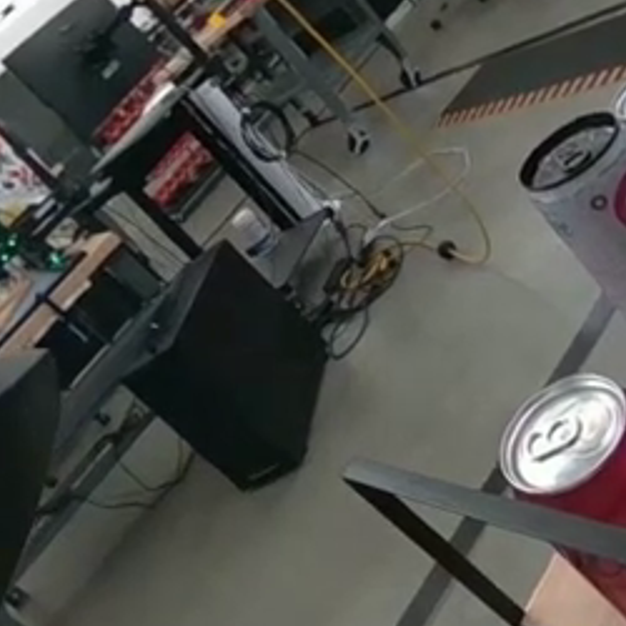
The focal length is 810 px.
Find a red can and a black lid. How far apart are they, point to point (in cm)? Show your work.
Red can: pixel (579, 459), depth ≈ 28.8 cm
Black lid: pixel (572, 148), depth ≈ 39.4 cm
Gap across the image ≈ 12.8 cm
Depth gap = 39.4 - 28.8 = 10.6 cm
Distance = sqrt(gap across the image^2 + depth gap^2) = sqrt(12.8^2 + 10.6^2) = 16.6 cm
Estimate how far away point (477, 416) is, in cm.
206.8
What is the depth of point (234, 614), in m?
2.16
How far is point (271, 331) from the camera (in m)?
2.69
